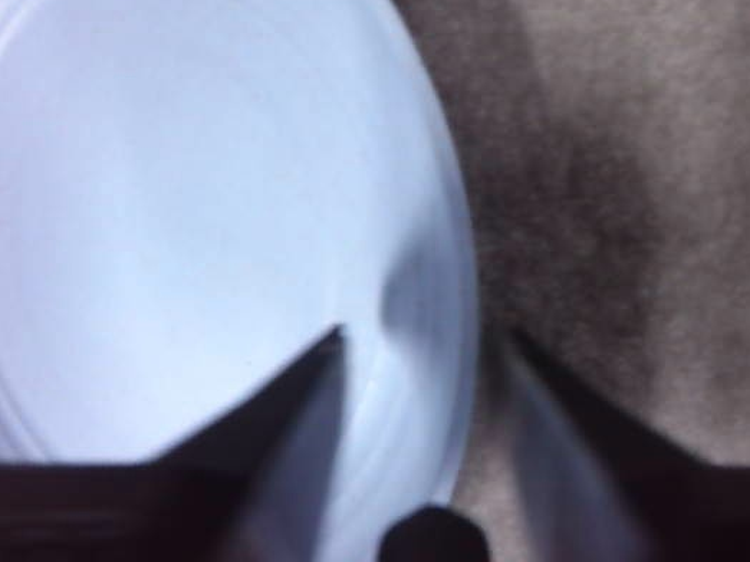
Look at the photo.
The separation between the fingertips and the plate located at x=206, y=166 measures 7.3 centimetres.
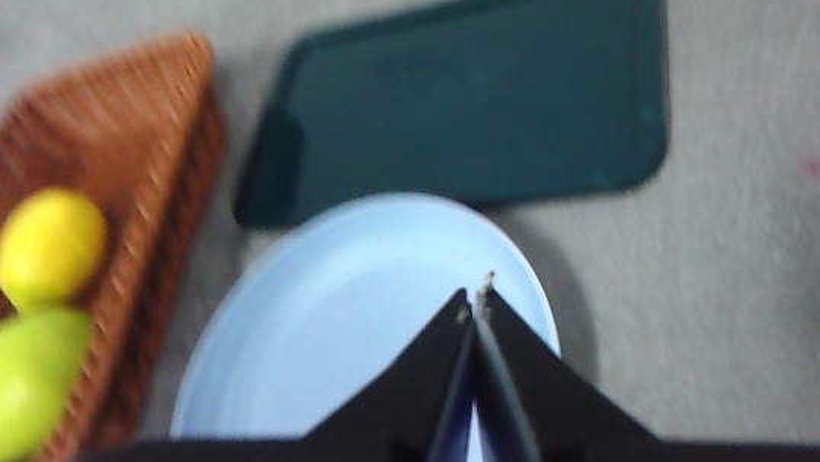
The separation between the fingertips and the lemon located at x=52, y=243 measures 39.3 centimetres.
